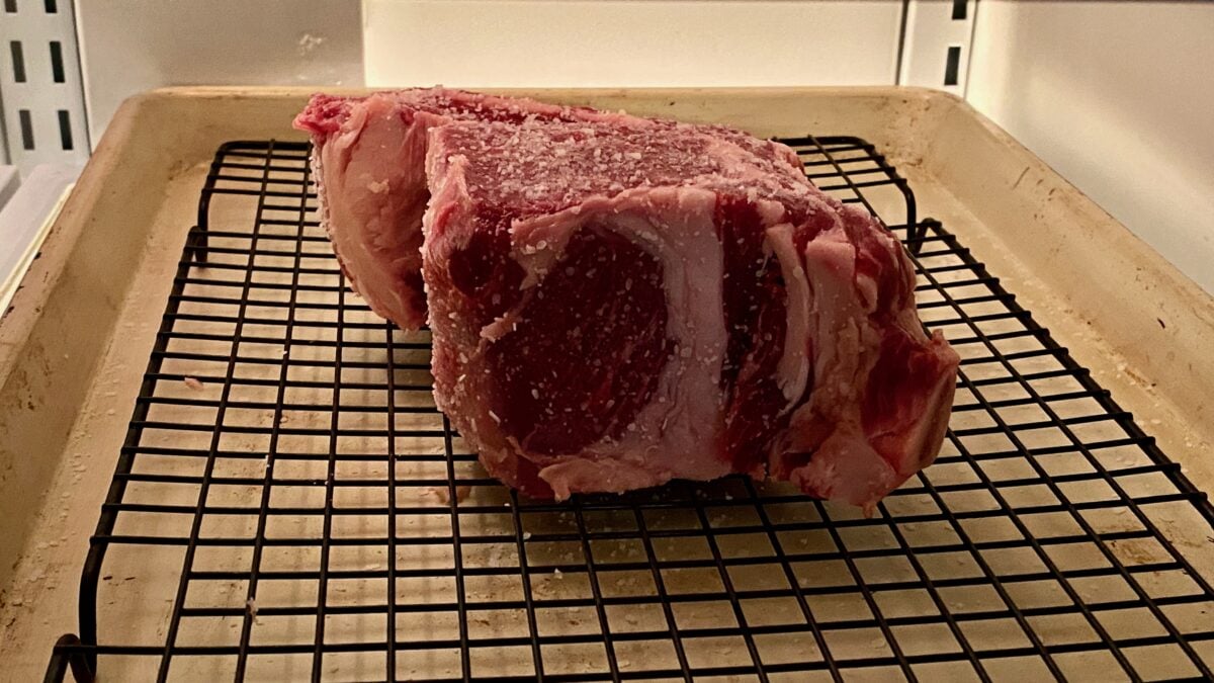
> At what distance from the camera does the raw ribeye steak at pixel (670, 314) appear? Measure in centimetres.
~51.1 cm
> How far from the raw ribeye steak at pixel (670, 314) is point (137, 267)? Measure in centimetres.
~23.6 cm
> Between point (451, 240) and point (1007, 424), which is nearer the lens?
point (451, 240)
> Kindly provide the distance between point (451, 240) and point (148, 562). Measure in centimetres.
~12.3 cm
> Let me know how far beyond point (148, 562) point (137, 267) sits along the viewing direction. Measure in centimetres.
~14.2 cm
